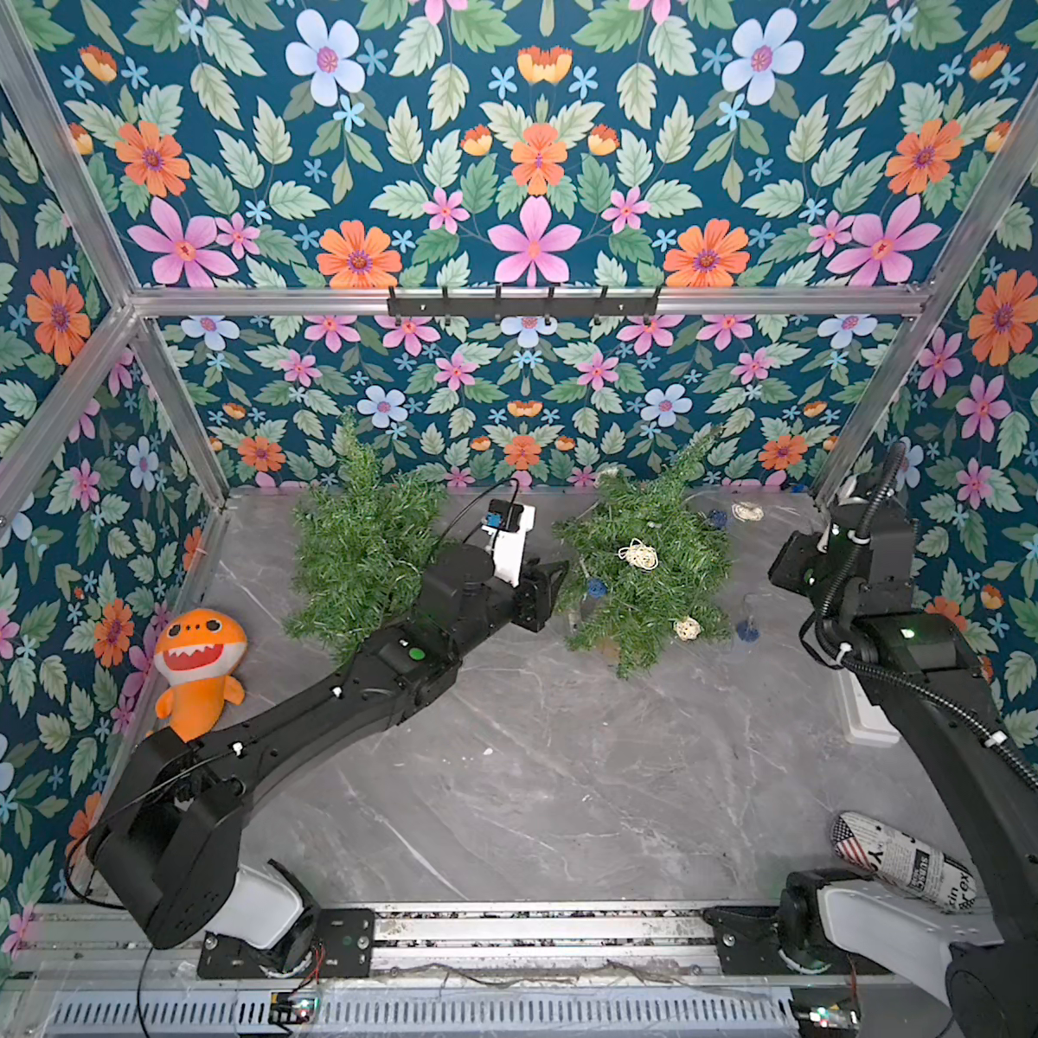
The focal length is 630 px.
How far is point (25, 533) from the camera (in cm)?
77.9
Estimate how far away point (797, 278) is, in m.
0.940
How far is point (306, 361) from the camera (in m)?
1.044
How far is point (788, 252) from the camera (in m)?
0.911
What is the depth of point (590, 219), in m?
0.867
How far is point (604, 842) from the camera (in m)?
0.832
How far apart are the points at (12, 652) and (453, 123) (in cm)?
83.3
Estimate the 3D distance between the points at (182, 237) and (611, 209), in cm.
59.8
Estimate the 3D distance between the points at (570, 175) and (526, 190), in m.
0.060
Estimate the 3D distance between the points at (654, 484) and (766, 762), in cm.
46.0
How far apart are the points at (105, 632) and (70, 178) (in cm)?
60.8
